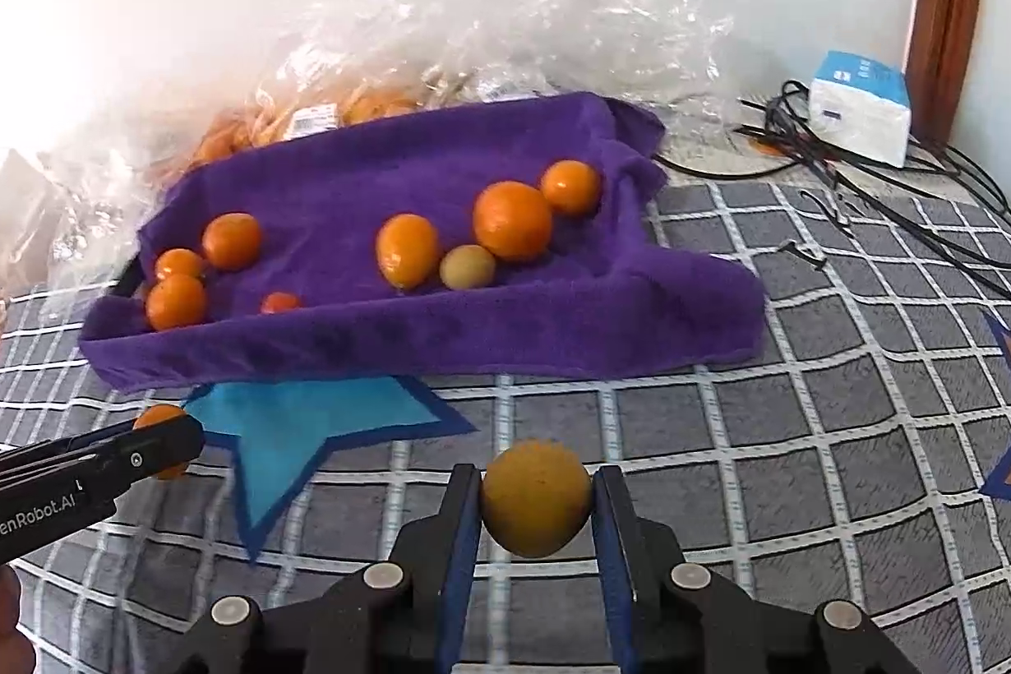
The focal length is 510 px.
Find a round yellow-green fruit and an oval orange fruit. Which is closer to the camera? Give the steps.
Round yellow-green fruit: pixel (537, 484), depth: about 10.8 cm
Oval orange fruit: pixel (510, 217), depth: about 23.8 cm
Depths: 10.8 < 23.8
Closer to the camera: round yellow-green fruit
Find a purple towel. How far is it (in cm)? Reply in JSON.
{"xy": [610, 306], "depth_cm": 20.0}
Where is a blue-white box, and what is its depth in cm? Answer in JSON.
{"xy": [856, 94], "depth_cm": 30.0}
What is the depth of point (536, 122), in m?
0.33
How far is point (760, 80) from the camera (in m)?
0.44
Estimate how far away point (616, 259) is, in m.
0.23
